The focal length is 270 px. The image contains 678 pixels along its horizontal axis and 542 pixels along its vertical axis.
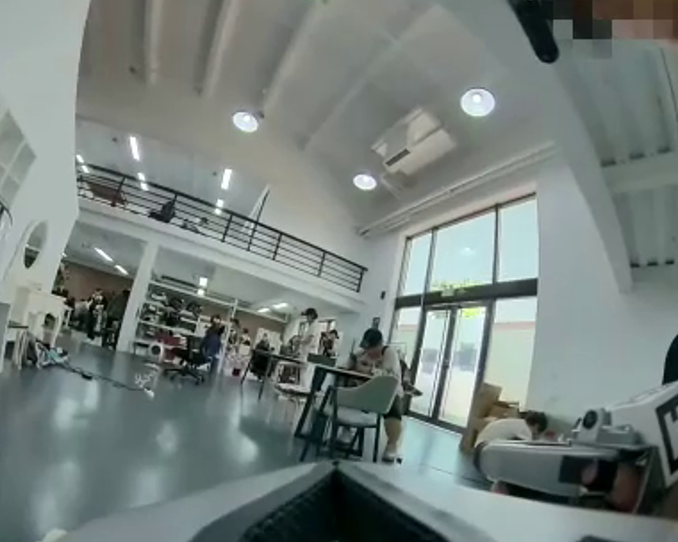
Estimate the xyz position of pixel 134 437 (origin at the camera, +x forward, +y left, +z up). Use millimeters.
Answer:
(1267, 1354, -1020)

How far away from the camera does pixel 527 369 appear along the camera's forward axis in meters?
3.50

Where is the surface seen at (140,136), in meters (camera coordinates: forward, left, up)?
(5.791, 4.892, 3.642)

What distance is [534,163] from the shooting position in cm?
428.2

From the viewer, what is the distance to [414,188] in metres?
6.84

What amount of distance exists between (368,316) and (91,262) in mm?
8405

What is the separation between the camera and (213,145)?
650.6 cm

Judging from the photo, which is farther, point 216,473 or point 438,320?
point 438,320

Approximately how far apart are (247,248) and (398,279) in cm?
391.2

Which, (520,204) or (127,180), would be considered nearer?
(520,204)

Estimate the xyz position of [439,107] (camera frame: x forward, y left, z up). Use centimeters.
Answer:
(494.9, -193.0, 326.1)

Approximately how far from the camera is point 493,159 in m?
4.87

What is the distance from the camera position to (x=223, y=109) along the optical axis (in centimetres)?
638.2

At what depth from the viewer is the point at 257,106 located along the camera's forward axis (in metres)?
6.28

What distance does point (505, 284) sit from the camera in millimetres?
4405

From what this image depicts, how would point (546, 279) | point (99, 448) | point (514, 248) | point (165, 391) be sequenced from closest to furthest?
point (99, 448) → point (165, 391) → point (546, 279) → point (514, 248)

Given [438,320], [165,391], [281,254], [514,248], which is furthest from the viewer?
[281,254]

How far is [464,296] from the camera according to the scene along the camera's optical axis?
5.10 metres

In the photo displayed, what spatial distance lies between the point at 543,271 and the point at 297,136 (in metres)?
6.40

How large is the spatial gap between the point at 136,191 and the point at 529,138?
8487mm

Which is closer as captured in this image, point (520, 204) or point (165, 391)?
point (165, 391)

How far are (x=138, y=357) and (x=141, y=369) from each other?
3.966 ft

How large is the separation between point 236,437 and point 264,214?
6078 millimetres
